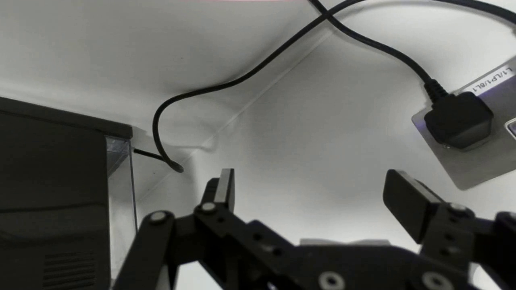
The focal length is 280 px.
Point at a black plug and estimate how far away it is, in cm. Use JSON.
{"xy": [459, 117], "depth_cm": 24.6}
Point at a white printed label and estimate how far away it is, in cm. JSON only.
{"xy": [504, 73], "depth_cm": 24.7}
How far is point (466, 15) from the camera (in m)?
0.274
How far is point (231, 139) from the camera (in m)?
0.486
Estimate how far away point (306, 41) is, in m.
0.380
